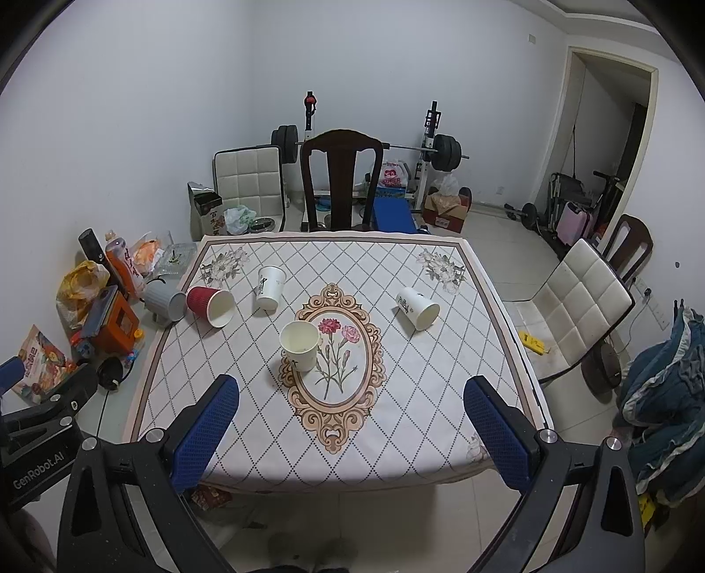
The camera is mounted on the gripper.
Using column numbers that increase to the right, is the column of the grey ribbed mug the smaller number compared with the dark wooden chair at (341, 176)?
yes
Scanning the photo from the right edge inward, does the white cup at (417, 307) show up later than the grey ribbed mug?
no
Moving straight from the camera at a steady speed, which of the dark wooden chair at (341, 176) or the white cup at (417, 307) would be reached later?
the dark wooden chair
Consider two claims. First: the dark wooden chair at (341, 176) is farther from the lens than the grey ribbed mug. Second: the grey ribbed mug is farther from the lens than the dark wooden chair at (341, 176). Which one is wrong, the first claim or the second claim?
the second claim
If a grayscale depth render shows close things white and distant things black, which would be blacker, the red cup at (210, 305) or the white padded chair at (581, 304)?
the white padded chair
Turn the image a quarter turn anticlockwise: which of the dark wooden chair at (341, 176) or the grey ribbed mug is then nearer the right-hand edge?
the grey ribbed mug
